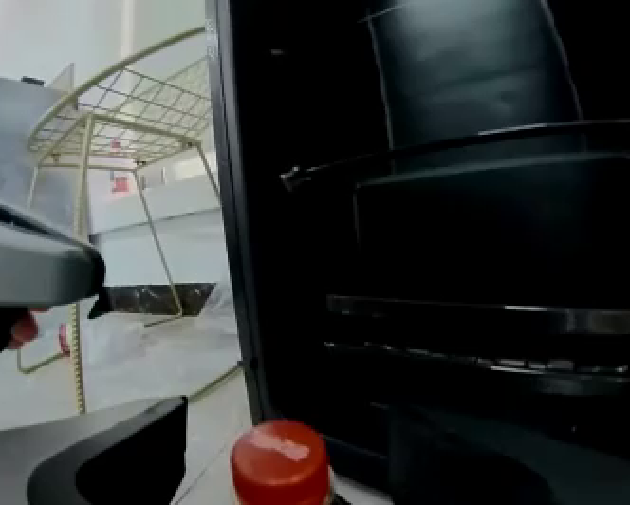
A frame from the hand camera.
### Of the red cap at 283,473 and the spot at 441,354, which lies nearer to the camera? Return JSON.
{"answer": "red cap at 283,473"}

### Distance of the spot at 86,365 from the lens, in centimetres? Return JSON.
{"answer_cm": 42.8}

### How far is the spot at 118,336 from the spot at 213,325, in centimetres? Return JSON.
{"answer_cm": 20.4}

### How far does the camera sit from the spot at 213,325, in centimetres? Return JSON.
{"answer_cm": 51.0}

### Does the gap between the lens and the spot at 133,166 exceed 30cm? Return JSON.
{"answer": true}

